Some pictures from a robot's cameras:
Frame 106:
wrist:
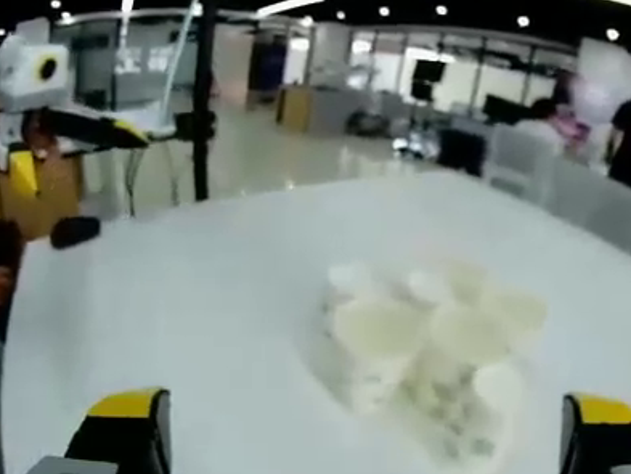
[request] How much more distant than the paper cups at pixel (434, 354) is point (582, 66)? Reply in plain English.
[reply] The extra depth of point (582, 66) over the paper cups at pixel (434, 354) is 3.01 meters.
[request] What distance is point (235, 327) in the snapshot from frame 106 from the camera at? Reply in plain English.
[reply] The distance from the camera to point (235, 327) in the snapshot from frame 106 is 0.35 meters.
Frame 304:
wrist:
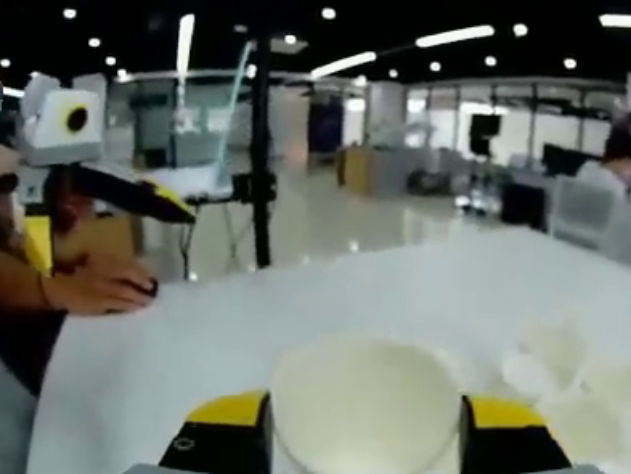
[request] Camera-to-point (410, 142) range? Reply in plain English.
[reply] The distance from the camera to point (410, 142) comes out to 5.80 meters.
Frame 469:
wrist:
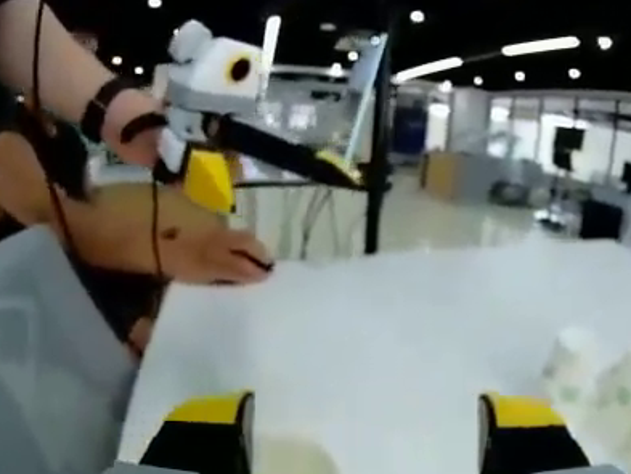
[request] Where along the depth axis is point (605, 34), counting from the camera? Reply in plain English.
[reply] Point (605, 34) appears at a camera distance of 2.27 meters.
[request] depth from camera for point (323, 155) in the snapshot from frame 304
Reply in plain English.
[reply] Point (323, 155) in the snapshot from frame 304 lies at roughly 6.35 meters from the camera.
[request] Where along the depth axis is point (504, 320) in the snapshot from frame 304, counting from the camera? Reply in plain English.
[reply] The camera sees point (504, 320) in the snapshot from frame 304 at a depth of 0.44 meters.
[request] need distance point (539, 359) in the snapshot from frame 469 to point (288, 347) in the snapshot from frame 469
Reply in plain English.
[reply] The distance separating point (539, 359) in the snapshot from frame 469 and point (288, 347) in the snapshot from frame 469 is roughly 0.29 meters.
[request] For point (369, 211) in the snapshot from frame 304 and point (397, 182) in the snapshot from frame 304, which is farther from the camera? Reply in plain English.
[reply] Comparing point (369, 211) in the snapshot from frame 304 with point (397, 182) in the snapshot from frame 304, the object at greater depth is point (397, 182) in the snapshot from frame 304.
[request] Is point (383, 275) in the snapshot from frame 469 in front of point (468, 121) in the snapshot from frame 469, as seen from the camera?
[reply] Yep.
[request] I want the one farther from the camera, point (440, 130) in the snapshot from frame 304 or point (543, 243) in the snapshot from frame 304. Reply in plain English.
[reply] For point (440, 130) in the snapshot from frame 304 versus point (543, 243) in the snapshot from frame 304, the deeper object is point (440, 130) in the snapshot from frame 304.
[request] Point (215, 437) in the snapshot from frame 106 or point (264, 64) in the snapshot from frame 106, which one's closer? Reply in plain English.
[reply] Between point (264, 64) in the snapshot from frame 106 and point (215, 437) in the snapshot from frame 106, the one closer to the camera is point (215, 437) in the snapshot from frame 106.
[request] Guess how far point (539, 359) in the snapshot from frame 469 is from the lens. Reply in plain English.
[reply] From the lens, point (539, 359) in the snapshot from frame 469 is about 0.31 meters away.
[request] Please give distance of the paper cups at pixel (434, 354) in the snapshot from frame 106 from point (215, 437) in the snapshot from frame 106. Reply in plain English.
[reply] Measured in 3D, the distance from the paper cups at pixel (434, 354) in the snapshot from frame 106 to point (215, 437) in the snapshot from frame 106 is 0.19 meters.
